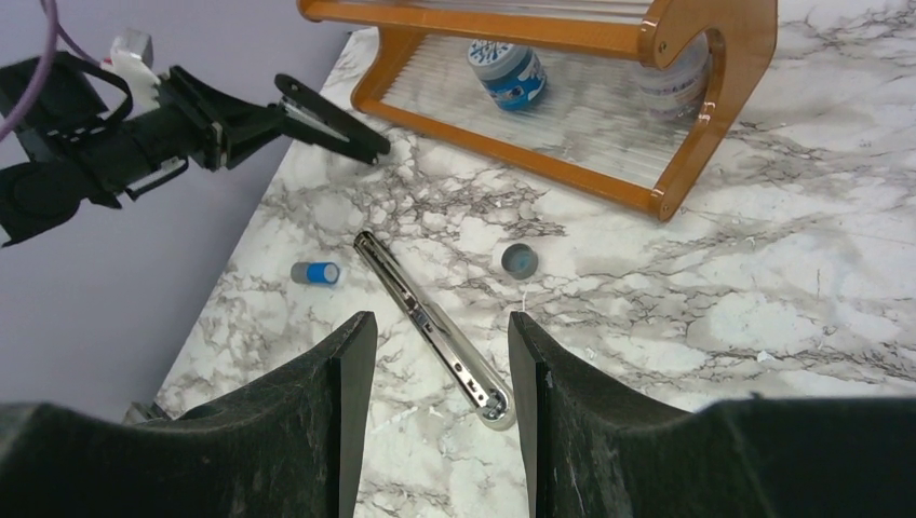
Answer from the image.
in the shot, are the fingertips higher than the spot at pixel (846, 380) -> Yes.
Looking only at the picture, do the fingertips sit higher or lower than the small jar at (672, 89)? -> In the picture, the fingertips appear lower than the small jar at (672, 89).
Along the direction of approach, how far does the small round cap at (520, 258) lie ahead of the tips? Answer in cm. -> It's 21.3 cm.
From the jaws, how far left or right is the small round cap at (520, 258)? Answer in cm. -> Probably 6.3 cm right.
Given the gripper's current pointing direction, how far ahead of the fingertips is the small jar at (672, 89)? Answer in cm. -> Something like 27.2 cm.
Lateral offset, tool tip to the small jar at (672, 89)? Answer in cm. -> About 17.9 cm right.
